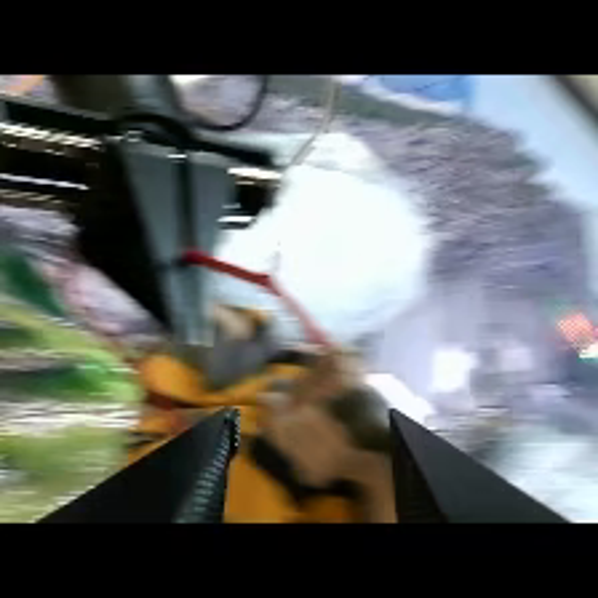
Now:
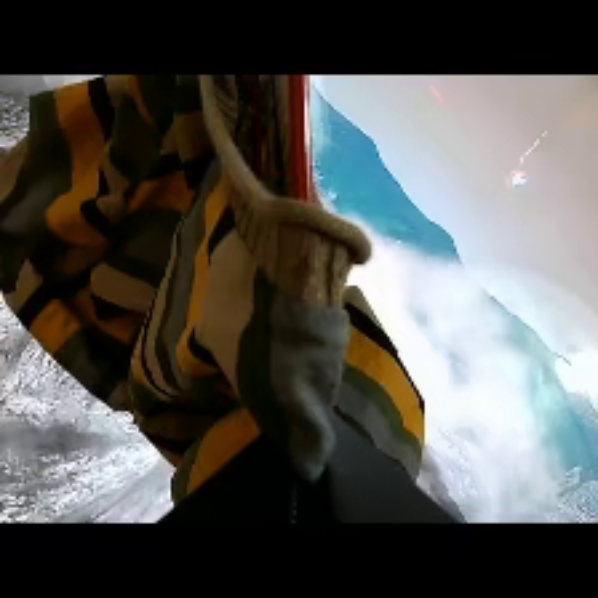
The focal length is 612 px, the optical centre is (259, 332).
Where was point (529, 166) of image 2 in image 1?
out of view
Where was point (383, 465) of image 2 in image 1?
on the gripper
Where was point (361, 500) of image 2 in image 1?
on the gripper
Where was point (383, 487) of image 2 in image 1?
on the gripper
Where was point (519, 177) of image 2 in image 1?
out of view
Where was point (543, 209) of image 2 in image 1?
out of view
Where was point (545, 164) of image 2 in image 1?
out of view
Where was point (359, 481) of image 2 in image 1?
on the gripper
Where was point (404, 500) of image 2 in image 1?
on the gripper
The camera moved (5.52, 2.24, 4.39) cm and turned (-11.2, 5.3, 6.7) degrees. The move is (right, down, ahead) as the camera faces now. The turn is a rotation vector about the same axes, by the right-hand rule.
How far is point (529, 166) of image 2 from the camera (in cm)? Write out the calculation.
Same point in image 1: out of view, so can't triangulate
Estimated depth ≈ 55.0 cm
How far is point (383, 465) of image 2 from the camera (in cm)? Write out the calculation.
Same point in image 1: it moves with the camera, so can't triangulate
Estimated depth ≈ 12.6 cm
